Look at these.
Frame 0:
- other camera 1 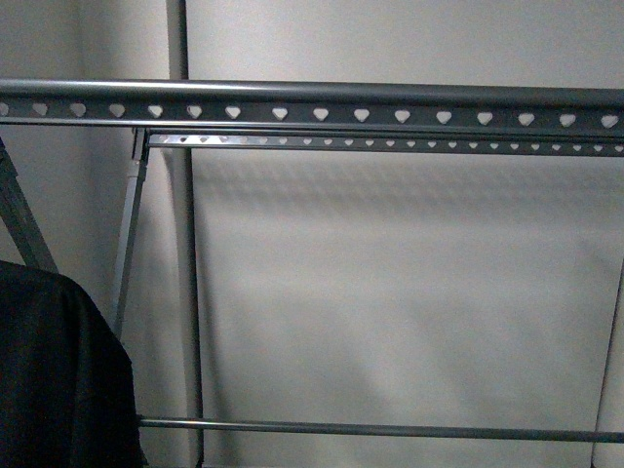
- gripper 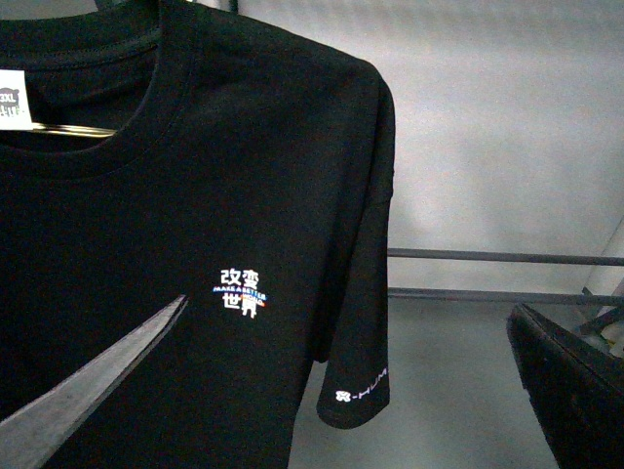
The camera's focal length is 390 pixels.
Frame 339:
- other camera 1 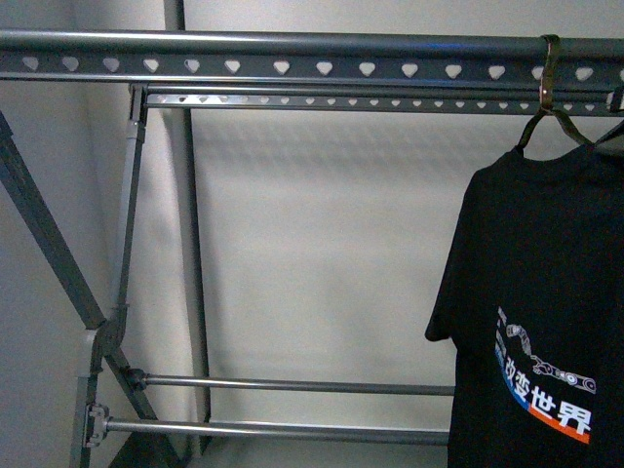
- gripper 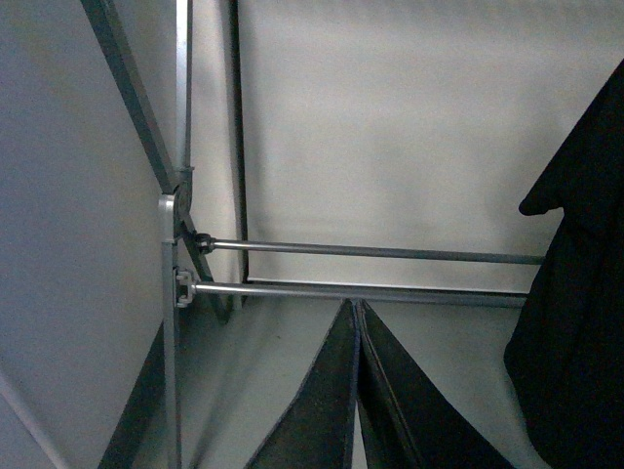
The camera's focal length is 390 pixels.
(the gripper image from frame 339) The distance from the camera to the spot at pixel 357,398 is 8.9 centimetres.
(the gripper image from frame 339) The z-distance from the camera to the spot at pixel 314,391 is 6.8 centimetres.
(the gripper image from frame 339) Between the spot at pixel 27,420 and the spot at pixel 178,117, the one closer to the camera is the spot at pixel 27,420.
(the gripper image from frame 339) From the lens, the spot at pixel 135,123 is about 64.8 centimetres away.
